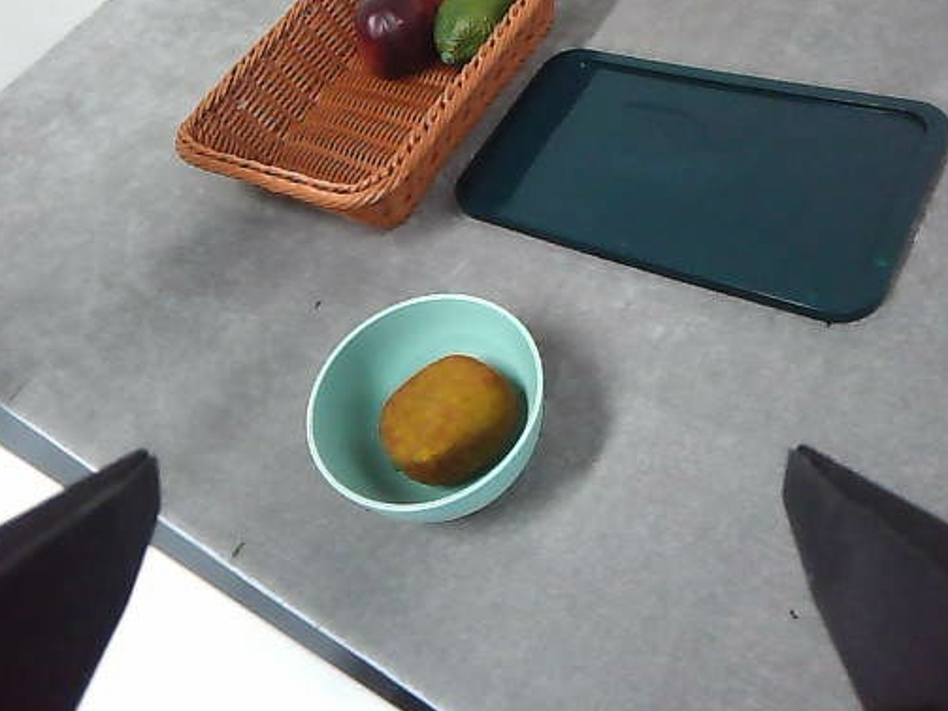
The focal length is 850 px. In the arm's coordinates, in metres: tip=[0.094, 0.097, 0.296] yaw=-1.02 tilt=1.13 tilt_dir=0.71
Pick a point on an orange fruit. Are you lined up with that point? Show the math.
Orange fruit: at (451, 421)
Where the gripper would land if it went straight down: below the picture
Gap right in the picture ≈ -0.083 m
Gap up in the picture ≈ 0.160 m
Picture right, in the arm's axes = (cos(yaw), sin(yaw)) = (cos(-1.02), sin(-1.02)) = (0.523, -0.852)
Picture up, in the arm's axes = (-sin(yaw), cos(yaw)) = (0.852, 0.523)
Move = gap right * picture right + gap up * picture up = -0.083 * (0.523, -0.852) + 0.160 * (0.852, 0.523) = (0.093, 0.154) m
New position = tip + move = (0.094, 0.097) + (0.093, 0.154) = (0.187, 0.251) m
Distance to move = sqrt(0.093^2 + 0.154^2) = 0.180 m
Lined up (within 0.02 m)? 0.180 >= 0.02, so no
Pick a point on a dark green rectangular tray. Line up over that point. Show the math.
Dark green rectangular tray: at (705, 176)
Where the gripper would land if it went straight down: below the picture
Gap right in the picture ≈ 0.063 m
Gap up in the picture ≈ 0.331 m
Picture right, in the arm's axes = (cos(yaw), sin(yaw)) = (cos(-1.02), sin(-1.02)) = (0.523, -0.852)
Picture up, in the arm's axes = (-sin(yaw), cos(yaw)) = (0.852, 0.523)
Move = gap right * picture right + gap up * picture up = 0.063 * (0.523, -0.852) + 0.331 * (0.852, 0.523) = (0.315, 0.119) m
New position = tip + move = (0.094, 0.097) + (0.315, 0.119) = (0.409, 0.216) m
Distance to move = sqrt(0.315^2 + 0.119^2) = 0.337 m
Lined up to begin with (within 0.02 m)? 0.337 >= 0.02, so no
